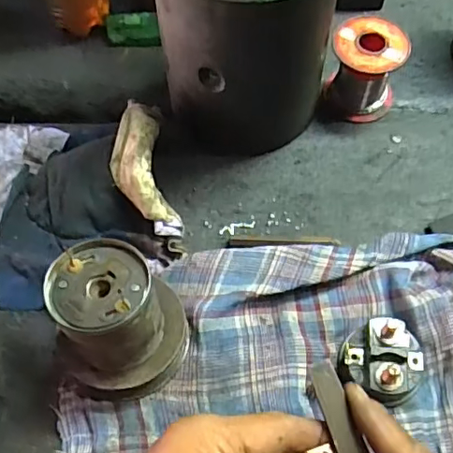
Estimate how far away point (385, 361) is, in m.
0.286
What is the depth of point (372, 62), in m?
0.370
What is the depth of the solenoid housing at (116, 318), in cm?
28.5
